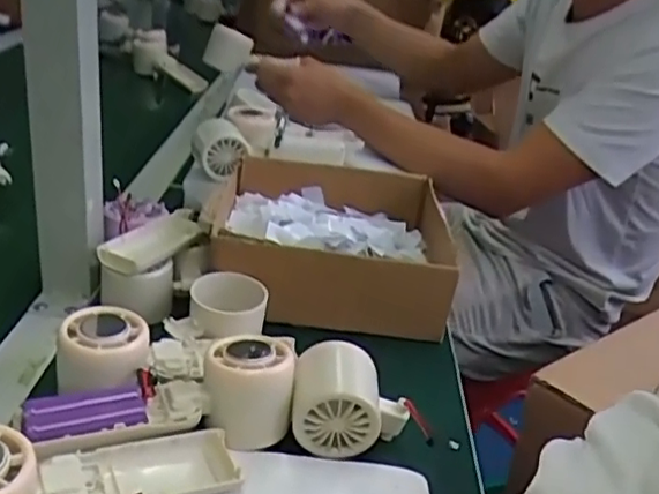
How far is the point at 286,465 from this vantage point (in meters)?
0.43

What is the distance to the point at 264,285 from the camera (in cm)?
54.1

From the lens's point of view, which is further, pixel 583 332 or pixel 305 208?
pixel 583 332

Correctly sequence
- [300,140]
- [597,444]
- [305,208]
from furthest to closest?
[300,140], [305,208], [597,444]

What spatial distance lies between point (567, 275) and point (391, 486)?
662mm

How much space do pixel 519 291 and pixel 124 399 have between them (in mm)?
728

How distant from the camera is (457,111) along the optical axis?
1.81 m

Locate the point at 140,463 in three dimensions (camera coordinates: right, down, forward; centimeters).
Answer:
(-10.8, 12.3, 40.1)

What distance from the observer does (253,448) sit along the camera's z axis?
0.44m

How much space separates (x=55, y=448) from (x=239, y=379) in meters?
0.11

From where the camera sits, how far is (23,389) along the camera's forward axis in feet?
1.53

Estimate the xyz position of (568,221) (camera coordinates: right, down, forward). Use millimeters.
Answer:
(321, -35, 944)

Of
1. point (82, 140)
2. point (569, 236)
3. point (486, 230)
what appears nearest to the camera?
point (82, 140)

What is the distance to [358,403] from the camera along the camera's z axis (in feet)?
1.40

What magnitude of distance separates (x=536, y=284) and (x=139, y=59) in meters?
0.73

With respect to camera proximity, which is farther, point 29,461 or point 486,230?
point 486,230

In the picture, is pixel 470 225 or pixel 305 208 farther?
pixel 470 225

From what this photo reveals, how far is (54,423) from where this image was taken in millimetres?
393

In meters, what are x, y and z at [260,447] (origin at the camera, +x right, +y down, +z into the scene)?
(-0.043, 0.125, 0.438)

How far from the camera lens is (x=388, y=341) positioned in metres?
0.57

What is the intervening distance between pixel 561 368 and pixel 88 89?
1.519ft

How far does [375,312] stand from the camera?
551 millimetres

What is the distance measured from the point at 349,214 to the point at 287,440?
30.3 cm
